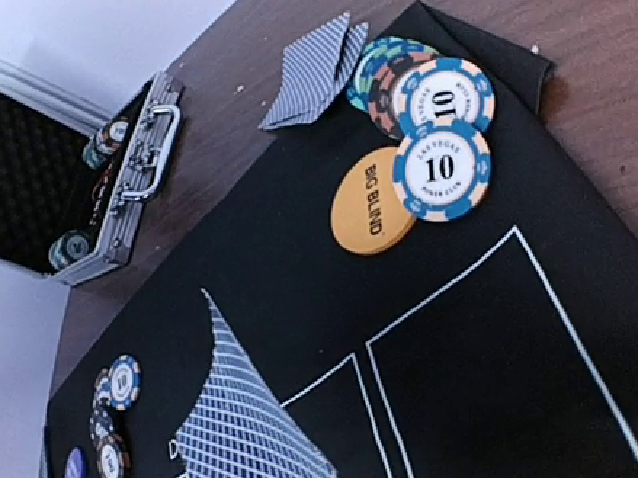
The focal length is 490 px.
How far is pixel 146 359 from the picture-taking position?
31.8 centimetres

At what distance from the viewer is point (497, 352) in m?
0.140

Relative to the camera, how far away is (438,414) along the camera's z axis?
147 millimetres

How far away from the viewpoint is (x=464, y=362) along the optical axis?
0.148 metres

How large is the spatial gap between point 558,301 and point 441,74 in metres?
0.100

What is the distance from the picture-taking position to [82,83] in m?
0.650

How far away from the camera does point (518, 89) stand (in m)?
0.169

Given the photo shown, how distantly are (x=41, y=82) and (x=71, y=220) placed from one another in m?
0.252

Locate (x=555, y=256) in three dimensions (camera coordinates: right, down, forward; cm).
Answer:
(7.1, 0.4, 13.6)

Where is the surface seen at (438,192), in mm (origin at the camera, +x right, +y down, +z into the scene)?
(43, -17, 176)

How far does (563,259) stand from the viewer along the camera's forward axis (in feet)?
0.440

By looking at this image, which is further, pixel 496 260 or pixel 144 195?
pixel 144 195

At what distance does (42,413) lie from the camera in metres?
0.552

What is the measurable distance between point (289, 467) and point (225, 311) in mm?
164

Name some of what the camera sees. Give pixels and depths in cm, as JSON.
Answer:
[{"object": "face-down card", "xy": [249, 459], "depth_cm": 10.8}, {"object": "mat", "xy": [304, 263], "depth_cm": 22.5}]

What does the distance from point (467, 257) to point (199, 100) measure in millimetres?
345

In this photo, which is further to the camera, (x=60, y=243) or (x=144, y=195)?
(x=60, y=243)

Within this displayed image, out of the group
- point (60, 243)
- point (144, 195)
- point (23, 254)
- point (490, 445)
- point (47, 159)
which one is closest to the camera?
point (490, 445)
